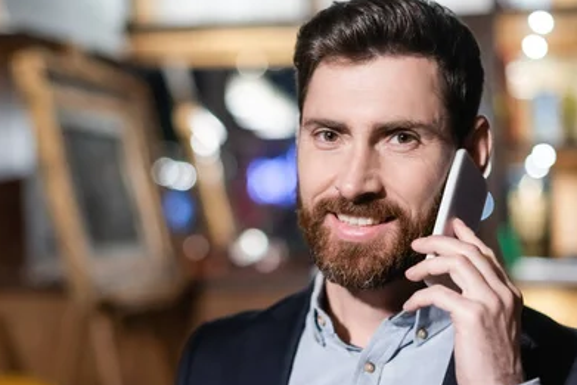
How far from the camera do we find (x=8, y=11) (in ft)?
12.9

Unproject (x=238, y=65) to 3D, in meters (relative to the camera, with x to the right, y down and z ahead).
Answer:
(-0.23, -0.59, 4.89)

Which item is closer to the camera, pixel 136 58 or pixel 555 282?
pixel 555 282

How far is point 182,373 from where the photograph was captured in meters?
1.54

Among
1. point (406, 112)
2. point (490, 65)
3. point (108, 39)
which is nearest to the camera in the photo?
point (406, 112)

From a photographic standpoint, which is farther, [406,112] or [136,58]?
[136,58]

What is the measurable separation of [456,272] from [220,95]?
3865mm

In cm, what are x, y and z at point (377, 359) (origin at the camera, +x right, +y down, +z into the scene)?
(12, 22, 140)

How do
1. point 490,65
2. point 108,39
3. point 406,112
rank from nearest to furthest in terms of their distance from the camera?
point 406,112
point 490,65
point 108,39

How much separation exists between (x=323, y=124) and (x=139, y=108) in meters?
3.09

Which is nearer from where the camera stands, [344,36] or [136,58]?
[344,36]

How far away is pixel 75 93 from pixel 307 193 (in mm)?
2520

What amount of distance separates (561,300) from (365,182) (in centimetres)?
302

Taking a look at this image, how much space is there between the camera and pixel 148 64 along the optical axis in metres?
4.93

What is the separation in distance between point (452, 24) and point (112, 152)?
9.16 feet

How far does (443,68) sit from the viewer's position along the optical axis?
1393 millimetres

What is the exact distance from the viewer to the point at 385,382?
1397mm

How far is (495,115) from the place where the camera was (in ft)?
13.0

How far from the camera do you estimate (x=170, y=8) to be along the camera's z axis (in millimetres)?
4706

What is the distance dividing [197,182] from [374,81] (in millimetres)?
3569

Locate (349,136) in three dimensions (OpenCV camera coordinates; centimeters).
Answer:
(8, -7, 138)

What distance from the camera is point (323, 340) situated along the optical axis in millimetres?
1479

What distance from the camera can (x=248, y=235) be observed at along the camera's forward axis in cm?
492
